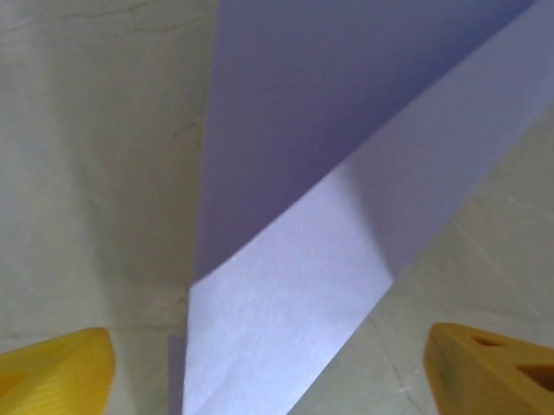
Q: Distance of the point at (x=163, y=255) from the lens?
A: Close to 10.8 cm.
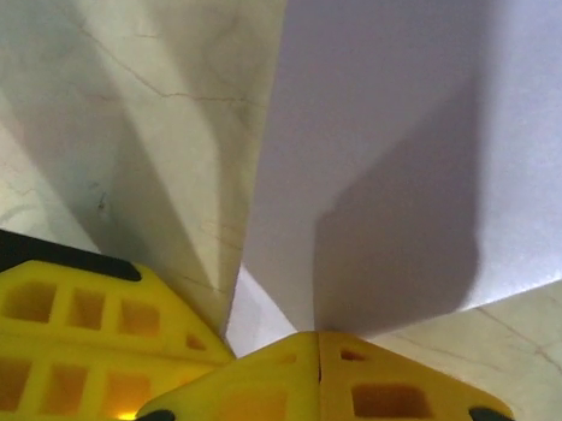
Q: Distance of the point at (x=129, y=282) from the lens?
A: Close to 12.3 cm.
